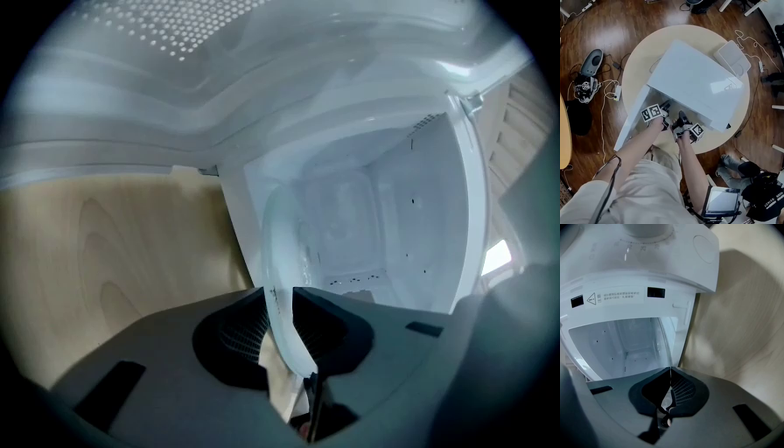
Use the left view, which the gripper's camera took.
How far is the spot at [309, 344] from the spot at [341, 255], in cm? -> about 30.2cm
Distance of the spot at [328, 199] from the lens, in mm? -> about 314mm
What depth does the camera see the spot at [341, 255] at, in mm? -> about 338mm
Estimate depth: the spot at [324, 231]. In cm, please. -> about 33.3cm
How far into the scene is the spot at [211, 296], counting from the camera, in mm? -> about 107mm
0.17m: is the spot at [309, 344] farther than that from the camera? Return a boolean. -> false
